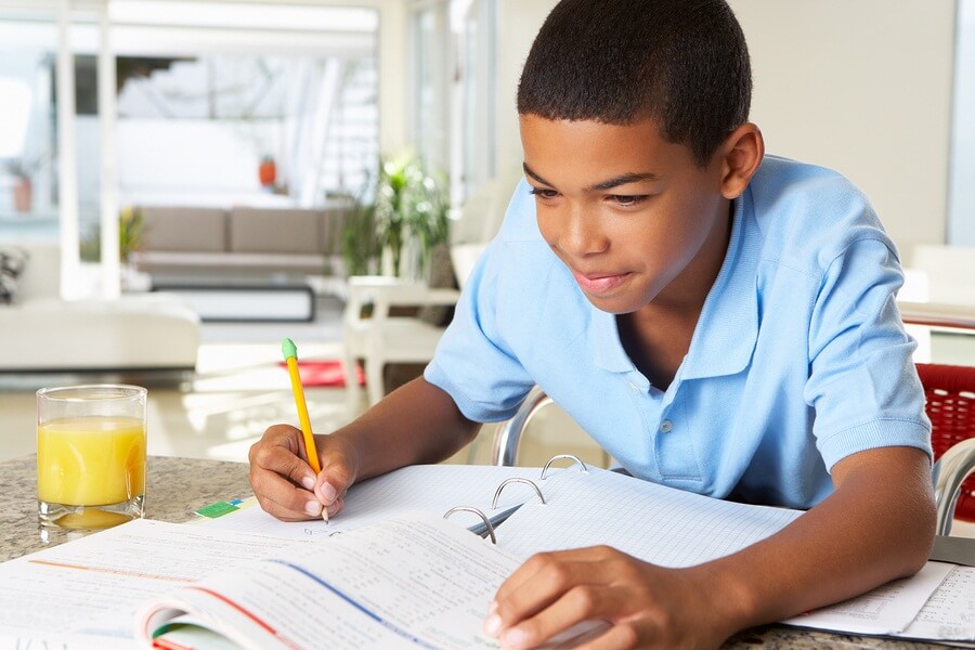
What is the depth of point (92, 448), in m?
0.88
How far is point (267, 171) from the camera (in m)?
12.25
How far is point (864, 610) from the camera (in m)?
0.71
